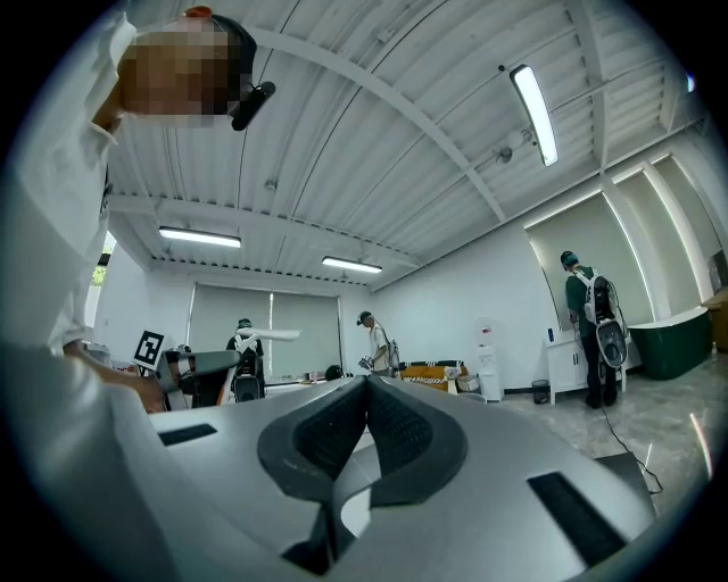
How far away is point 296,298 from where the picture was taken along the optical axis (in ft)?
13.015

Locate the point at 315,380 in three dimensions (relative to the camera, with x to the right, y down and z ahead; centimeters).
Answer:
(-120.3, 205.0, 353.6)

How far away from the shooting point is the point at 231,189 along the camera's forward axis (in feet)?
4.873

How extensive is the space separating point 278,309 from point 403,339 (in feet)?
9.844

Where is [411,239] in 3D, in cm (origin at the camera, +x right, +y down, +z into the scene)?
(76.0, -91.0, 296.6)

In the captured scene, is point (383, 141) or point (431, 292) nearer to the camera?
point (383, 141)

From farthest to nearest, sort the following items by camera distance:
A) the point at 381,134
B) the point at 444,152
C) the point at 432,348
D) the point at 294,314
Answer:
the point at 294,314 → the point at 432,348 → the point at 444,152 → the point at 381,134

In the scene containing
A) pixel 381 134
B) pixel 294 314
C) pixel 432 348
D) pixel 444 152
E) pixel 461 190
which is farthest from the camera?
pixel 294 314

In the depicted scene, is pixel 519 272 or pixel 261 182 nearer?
pixel 261 182

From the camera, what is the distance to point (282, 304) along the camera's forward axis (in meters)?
3.748

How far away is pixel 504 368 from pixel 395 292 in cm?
289.9

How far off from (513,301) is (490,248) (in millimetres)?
982

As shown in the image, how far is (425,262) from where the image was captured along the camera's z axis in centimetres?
346.8

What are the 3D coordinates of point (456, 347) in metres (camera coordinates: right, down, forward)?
(1.619, 1.060, 2.881)

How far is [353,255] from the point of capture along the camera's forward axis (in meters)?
3.344

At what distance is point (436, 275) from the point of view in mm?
3434

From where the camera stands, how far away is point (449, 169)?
1.631 metres

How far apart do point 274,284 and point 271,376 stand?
2039 millimetres

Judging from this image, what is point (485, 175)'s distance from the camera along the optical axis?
166.7 cm

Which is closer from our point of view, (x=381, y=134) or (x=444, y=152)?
(x=381, y=134)

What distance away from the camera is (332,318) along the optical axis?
4378 millimetres

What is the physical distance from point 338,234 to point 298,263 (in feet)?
4.210

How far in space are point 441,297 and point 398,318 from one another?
127.2cm
